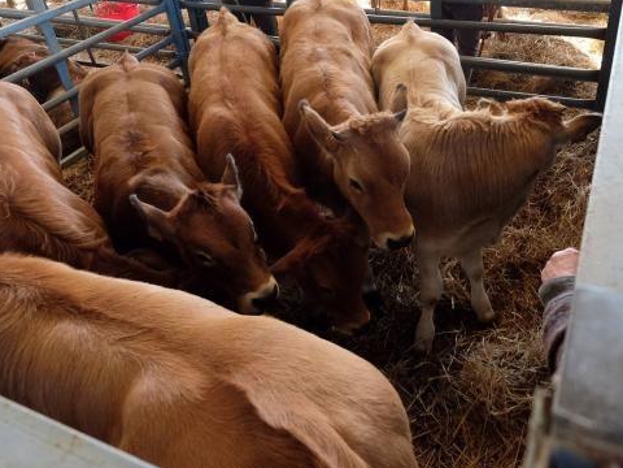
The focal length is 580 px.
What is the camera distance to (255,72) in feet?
14.8

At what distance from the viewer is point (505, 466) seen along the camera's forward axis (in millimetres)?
2893

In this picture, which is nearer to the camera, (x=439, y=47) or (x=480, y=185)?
(x=480, y=185)

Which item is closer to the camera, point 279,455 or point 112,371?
point 279,455

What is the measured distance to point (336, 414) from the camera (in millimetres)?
1904

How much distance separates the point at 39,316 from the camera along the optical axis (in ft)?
7.59

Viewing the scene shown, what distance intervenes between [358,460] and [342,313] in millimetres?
1607

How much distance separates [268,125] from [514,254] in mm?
1929

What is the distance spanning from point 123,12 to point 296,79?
5691 mm

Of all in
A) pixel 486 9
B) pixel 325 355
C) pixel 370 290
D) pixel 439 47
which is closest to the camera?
pixel 325 355

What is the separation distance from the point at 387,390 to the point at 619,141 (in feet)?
4.19

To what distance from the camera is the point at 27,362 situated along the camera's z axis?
2.27 m

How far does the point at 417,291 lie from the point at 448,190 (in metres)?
0.93

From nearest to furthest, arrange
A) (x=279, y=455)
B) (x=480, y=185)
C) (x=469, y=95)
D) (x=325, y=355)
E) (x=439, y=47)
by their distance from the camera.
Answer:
(x=279, y=455) < (x=325, y=355) < (x=480, y=185) < (x=439, y=47) < (x=469, y=95)

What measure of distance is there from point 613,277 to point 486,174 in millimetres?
2389

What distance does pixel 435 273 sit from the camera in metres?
3.49

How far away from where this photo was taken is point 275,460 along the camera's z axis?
1706 millimetres

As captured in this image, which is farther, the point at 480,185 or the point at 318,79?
the point at 318,79

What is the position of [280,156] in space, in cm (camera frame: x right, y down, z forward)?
(-18, -50, 367)

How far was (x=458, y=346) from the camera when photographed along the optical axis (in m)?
3.49

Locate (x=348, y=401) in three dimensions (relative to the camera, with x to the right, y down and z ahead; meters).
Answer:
(0.13, 0.54, 1.95)

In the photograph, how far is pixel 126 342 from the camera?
6.89 feet

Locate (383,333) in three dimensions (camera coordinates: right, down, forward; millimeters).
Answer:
(471, 607, 3658)
